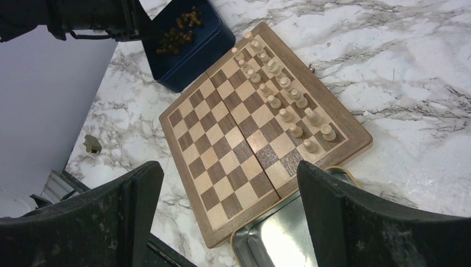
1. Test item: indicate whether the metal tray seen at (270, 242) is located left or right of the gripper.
Hmm, right.
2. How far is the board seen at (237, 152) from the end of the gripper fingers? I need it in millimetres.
It measures 243mm.
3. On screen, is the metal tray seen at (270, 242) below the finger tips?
Yes.
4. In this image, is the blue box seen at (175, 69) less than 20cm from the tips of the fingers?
no
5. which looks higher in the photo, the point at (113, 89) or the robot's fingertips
In the photo, the point at (113, 89) appears higher than the robot's fingertips.
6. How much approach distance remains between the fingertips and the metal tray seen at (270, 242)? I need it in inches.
Looks like 1.0in.
